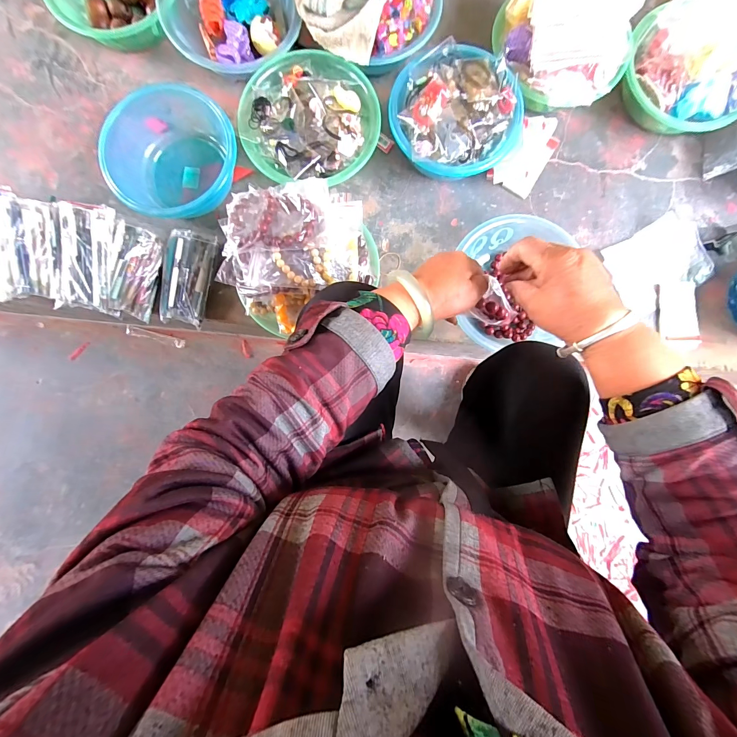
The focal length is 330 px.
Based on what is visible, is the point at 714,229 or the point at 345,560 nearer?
the point at 345,560

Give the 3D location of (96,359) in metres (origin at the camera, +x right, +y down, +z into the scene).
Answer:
(-0.666, -0.021, 0.804)

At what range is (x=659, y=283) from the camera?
2.071ft

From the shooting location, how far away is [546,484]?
1.120ft

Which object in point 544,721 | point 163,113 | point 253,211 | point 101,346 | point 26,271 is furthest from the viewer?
point 101,346

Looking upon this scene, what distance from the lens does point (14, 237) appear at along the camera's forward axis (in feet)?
1.672

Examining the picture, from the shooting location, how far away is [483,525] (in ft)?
0.755

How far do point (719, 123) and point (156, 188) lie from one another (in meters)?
1.040

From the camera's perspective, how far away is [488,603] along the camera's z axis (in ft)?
0.591

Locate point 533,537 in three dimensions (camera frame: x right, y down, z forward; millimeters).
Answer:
(122, 125, 244)

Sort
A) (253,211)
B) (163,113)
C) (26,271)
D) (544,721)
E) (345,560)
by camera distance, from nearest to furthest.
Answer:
(544,721)
(345,560)
(253,211)
(26,271)
(163,113)

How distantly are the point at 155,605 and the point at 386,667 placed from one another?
104 millimetres

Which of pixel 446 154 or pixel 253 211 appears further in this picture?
pixel 446 154

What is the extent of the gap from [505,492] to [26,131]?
103.0 cm

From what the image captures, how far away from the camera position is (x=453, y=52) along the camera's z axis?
0.553 m

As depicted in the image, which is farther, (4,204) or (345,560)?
(4,204)

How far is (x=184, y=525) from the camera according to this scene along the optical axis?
19.0cm

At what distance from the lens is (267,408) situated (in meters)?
0.263

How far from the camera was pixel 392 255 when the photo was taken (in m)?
0.623

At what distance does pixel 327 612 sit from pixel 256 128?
683mm

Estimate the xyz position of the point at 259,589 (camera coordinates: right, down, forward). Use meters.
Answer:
(-0.057, 0.115, 0.172)

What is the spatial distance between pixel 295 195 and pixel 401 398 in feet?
1.615

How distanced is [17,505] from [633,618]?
116.1 cm
